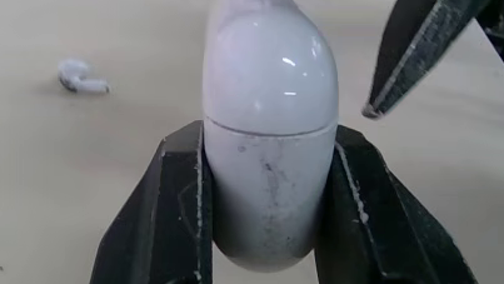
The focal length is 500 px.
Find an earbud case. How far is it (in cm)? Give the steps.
Position in the image: (268, 119)
Endpoints: (204, 126), (337, 126)
Apparent size = 337 - 204 = 133 px
Actual size ~ 1.9 cm
Distance = focal length * actual size / apparent size = 500 * 1.9 / 133 = 7.1 cm
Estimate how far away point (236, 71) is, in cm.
6.8
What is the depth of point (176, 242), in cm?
6.2
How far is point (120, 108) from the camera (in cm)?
24.3
